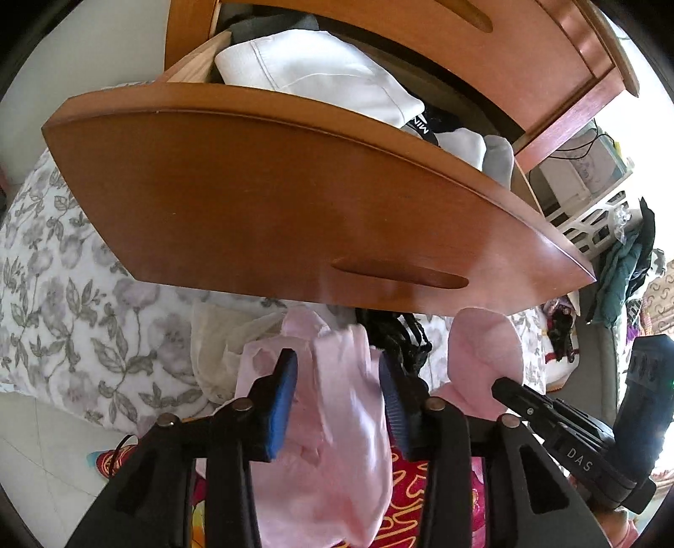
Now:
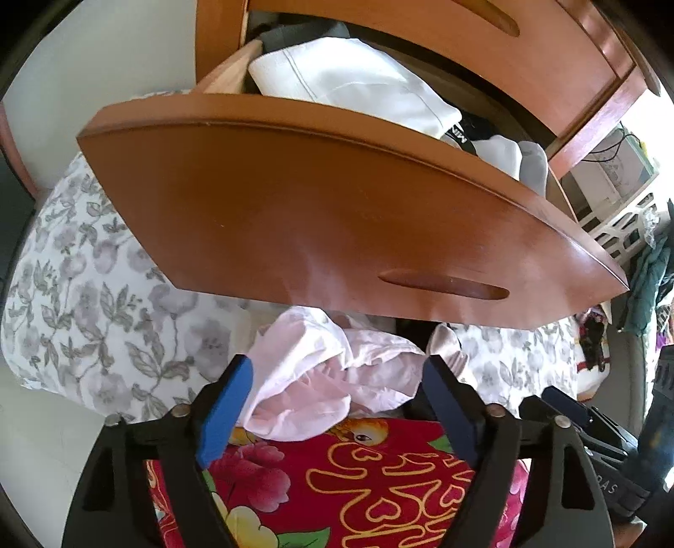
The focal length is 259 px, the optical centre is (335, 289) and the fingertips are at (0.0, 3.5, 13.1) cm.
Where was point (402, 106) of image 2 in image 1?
[364, 97]
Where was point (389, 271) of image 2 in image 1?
[342, 259]
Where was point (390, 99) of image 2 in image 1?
[353, 90]
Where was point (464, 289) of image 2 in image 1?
[422, 278]
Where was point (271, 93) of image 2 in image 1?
[232, 83]
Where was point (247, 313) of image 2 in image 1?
[206, 306]
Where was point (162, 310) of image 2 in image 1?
[125, 304]
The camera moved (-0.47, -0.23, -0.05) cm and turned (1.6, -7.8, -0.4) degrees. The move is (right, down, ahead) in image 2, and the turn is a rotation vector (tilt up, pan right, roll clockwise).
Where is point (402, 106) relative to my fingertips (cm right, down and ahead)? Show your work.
Match in image 1: (364, 97)
Lens distortion: too large to triangulate
Depth by eye ≈ 14.9 cm
Right of the camera ≈ 4.8 cm
Down from the camera ≈ -13.3 cm
From the fingertips = (right, down, depth) - fingertips = (4.8, -13.3, 14.9) - (0.0, 3.5, 13.1) = (4.8, -16.8, 1.8) cm
Between the fingers? no
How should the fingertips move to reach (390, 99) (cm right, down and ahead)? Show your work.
Match in image 1: (353, 90)
Lens distortion: too large to triangulate
Depth by eye ≈ 15.0 cm
Right of the camera ≈ 4.0 cm
Down from the camera ≈ -14.1 cm
From the fingertips = (right, down, depth) - fingertips = (4.0, -14.1, 15.0) - (0.0, 3.5, 13.1) = (4.0, -17.6, 1.9) cm
Between the fingers? no
